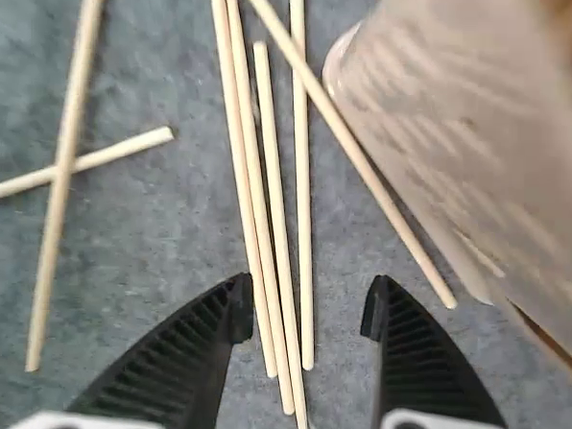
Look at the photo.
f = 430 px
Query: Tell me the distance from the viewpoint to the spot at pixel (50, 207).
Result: 19.2 cm
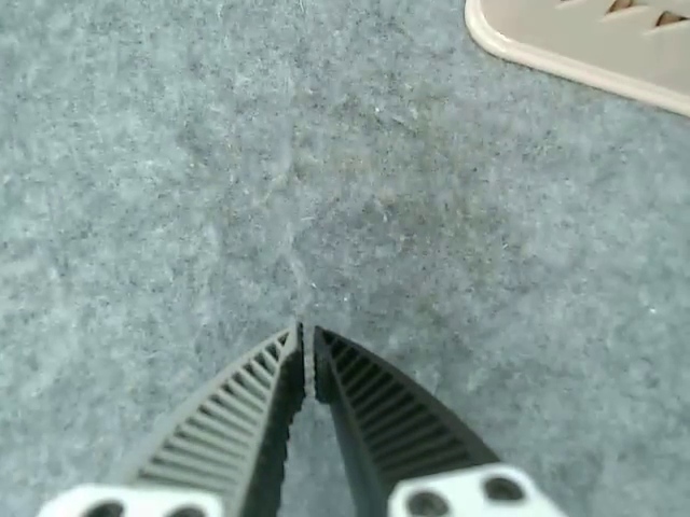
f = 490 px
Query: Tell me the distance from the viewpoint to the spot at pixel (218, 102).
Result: 16.9 cm
